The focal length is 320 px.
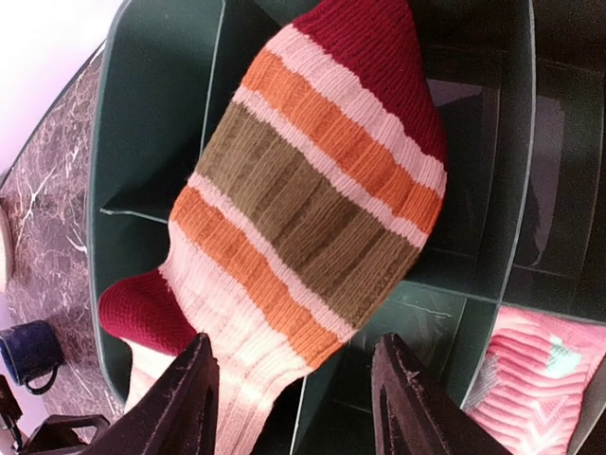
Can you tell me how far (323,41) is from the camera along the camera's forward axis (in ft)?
0.300

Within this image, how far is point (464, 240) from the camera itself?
146mm

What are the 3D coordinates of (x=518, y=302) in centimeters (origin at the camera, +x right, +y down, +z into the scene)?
(7.1, 2.3, 8.4)

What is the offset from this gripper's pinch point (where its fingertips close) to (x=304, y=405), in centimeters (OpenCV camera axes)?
(0.3, 4.4, 4.1)

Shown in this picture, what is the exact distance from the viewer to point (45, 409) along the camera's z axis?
515mm

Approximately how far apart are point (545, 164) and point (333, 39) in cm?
11.8

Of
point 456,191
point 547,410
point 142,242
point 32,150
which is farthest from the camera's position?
point 32,150

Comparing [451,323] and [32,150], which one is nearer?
[451,323]

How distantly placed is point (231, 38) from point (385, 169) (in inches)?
3.43

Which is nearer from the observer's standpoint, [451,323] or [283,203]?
[283,203]

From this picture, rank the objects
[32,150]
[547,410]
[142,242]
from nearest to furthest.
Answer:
[547,410]
[142,242]
[32,150]

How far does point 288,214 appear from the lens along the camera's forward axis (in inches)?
4.18

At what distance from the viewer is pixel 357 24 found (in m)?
0.089

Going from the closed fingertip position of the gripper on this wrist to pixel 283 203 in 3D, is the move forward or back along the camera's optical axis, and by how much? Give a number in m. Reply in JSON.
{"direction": "forward", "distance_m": 0.026}

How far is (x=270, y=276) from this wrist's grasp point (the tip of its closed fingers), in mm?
34

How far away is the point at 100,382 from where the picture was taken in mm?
332

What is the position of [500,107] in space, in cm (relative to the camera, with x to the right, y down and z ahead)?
(10.3, -6.0, 13.2)

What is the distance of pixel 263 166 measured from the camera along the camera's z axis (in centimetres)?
10.8

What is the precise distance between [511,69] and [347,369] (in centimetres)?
18.2

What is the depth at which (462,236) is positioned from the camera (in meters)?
0.146

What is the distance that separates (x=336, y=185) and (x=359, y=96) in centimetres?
2.9

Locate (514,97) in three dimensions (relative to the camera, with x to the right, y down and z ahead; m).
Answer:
(0.090, -0.053, 0.103)

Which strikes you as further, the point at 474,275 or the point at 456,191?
the point at 456,191

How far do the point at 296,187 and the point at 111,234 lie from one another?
11.0 cm

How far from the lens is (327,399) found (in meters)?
0.165

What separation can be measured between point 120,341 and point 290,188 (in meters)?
0.140

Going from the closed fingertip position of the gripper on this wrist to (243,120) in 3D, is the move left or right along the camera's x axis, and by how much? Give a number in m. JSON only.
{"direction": "left", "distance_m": 0.018}
